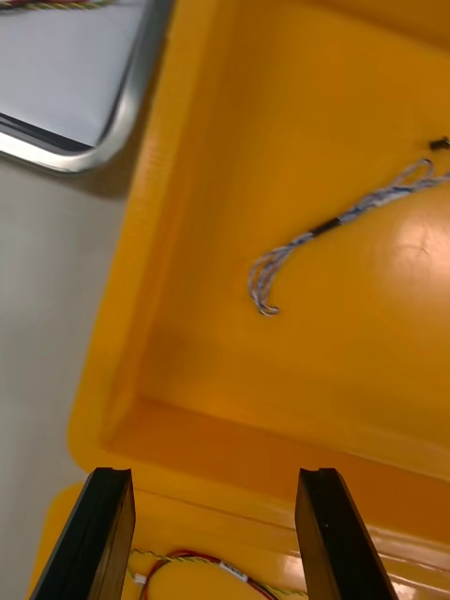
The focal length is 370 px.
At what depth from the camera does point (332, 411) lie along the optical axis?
0.254 metres

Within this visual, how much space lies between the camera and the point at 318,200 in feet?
0.762

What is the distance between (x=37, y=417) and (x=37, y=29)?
247mm

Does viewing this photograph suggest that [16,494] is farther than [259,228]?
Yes

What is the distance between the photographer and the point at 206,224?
234 mm

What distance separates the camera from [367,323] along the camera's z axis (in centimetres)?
24.4

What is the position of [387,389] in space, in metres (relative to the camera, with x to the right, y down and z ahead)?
(0.117, 0.061, 0.252)

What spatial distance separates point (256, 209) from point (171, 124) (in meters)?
0.085

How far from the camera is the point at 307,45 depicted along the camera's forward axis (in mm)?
219

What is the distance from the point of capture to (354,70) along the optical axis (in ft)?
0.726

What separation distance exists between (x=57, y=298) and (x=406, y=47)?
26.6cm

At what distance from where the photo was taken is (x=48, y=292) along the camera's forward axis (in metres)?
0.240

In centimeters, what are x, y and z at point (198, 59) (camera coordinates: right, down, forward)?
(-0.8, -10.5, 16.1)

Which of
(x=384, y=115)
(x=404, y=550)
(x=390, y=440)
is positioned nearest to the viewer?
(x=404, y=550)

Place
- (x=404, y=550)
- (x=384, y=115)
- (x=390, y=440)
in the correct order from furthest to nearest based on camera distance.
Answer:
(x=390, y=440), (x=384, y=115), (x=404, y=550)

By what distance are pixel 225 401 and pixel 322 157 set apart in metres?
0.170

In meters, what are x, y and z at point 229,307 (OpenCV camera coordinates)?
(0.008, 0.005, 0.242)

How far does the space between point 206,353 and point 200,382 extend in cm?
2.1

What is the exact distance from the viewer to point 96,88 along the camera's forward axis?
0.225 meters

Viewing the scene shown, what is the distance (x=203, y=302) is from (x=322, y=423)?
11.7cm

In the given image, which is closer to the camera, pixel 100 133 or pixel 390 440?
pixel 100 133

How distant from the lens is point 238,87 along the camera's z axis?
0.222m

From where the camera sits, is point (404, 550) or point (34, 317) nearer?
point (404, 550)
